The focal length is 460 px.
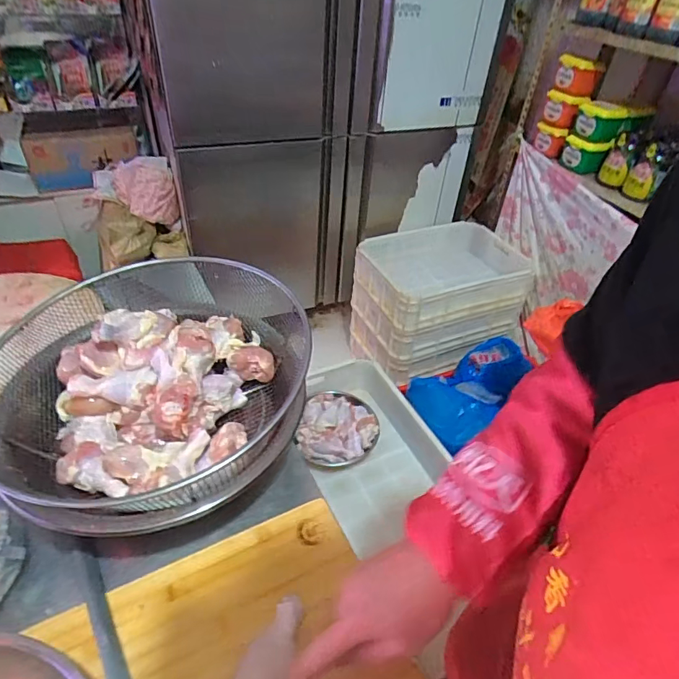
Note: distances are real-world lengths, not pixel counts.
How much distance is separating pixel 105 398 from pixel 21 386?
111mm

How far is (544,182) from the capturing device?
156.0cm

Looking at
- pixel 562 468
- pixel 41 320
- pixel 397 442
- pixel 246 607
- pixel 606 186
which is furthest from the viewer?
pixel 606 186

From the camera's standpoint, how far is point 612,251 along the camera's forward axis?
143.2 cm

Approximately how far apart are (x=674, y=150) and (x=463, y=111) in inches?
29.26

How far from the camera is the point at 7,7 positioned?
1.449 metres

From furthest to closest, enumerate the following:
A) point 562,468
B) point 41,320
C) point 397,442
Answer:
point 397,442
point 41,320
point 562,468

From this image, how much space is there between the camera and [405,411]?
52.44 inches

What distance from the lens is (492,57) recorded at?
174.1cm

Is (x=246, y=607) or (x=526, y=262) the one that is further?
(x=526, y=262)

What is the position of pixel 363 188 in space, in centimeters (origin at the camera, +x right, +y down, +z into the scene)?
(10.2, -64.7, 197.3)

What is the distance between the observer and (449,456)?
127.8 cm

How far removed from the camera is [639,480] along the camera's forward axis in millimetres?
249

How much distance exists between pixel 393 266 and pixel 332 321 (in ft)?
1.954

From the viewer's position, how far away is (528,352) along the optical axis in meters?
1.838

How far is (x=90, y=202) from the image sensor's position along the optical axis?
1653mm

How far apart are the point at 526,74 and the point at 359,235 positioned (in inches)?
39.29

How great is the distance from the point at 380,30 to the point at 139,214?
1005 millimetres

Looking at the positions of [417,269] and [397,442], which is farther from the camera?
[417,269]

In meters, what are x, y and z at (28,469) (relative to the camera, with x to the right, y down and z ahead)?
(-0.370, 0.154, 0.550)

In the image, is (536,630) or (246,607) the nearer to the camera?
(536,630)

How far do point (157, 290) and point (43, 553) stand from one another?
14.73 inches

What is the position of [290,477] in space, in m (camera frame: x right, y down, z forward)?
(-0.070, 0.197, 0.660)
